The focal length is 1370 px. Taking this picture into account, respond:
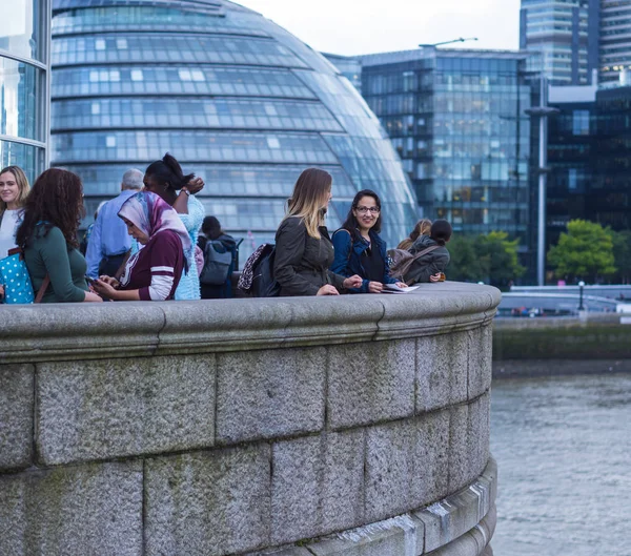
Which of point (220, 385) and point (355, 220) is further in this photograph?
point (355, 220)

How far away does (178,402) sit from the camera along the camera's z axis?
20.6ft

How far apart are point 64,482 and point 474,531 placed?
10.3 ft

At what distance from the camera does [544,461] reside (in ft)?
113

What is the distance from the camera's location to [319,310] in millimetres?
6707

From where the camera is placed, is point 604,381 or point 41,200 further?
point 604,381

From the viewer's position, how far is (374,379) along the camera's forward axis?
283 inches

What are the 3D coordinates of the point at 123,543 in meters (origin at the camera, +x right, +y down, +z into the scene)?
(-0.85, 1.18, 6.09)

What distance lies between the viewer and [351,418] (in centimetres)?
704

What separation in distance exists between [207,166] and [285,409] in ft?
189

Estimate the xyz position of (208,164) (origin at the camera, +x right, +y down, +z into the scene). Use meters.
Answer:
(-4.95, -5.27, 63.81)

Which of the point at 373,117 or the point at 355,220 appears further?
the point at 373,117

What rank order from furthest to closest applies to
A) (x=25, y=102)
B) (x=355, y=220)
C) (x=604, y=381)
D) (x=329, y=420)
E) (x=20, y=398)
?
(x=604, y=381), (x=25, y=102), (x=355, y=220), (x=329, y=420), (x=20, y=398)

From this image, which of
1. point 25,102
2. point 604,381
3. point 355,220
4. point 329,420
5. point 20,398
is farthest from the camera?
point 604,381

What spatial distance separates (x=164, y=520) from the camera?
20.4 feet

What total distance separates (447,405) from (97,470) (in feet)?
8.36

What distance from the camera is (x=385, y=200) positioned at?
6950cm

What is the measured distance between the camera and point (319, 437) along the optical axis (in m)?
6.88

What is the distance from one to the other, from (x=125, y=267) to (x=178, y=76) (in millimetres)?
58956

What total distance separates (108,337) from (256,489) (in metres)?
1.15

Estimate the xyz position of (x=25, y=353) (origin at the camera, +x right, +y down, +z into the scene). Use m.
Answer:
(-1.21, 0.32, 5.75)

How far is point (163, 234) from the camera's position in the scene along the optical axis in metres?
7.31

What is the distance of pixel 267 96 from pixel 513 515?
133 ft
